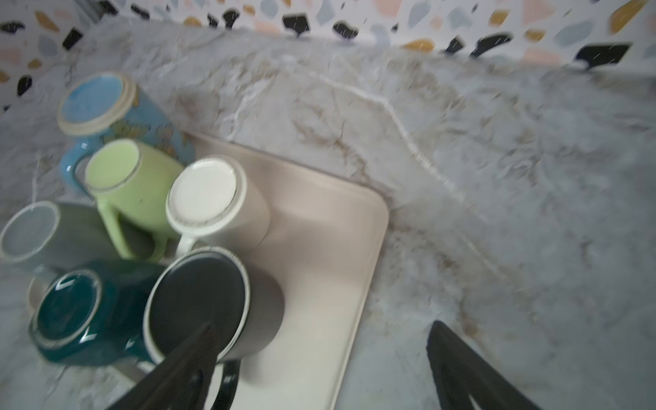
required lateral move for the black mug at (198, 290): left
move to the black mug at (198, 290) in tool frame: left 0.094 metres, down 0.043 metres, forward 0.063 metres
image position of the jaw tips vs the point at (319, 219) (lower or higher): lower
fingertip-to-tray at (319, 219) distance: 0.191 metres
